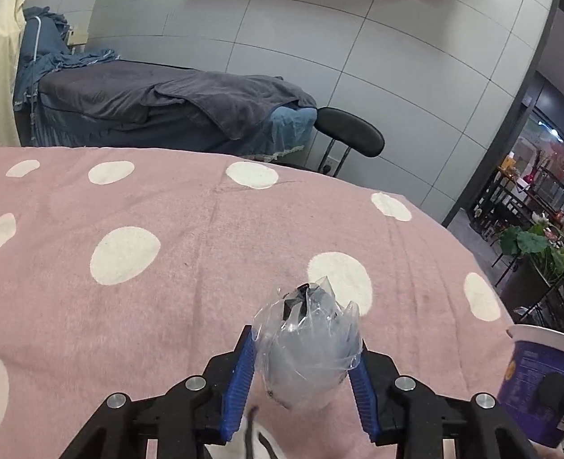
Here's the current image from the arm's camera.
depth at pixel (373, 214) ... 35 cm.
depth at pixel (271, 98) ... 77 cm.
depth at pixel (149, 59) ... 143 cm.
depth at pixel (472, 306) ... 26 cm.
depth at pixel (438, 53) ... 86 cm.
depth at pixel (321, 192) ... 36 cm.
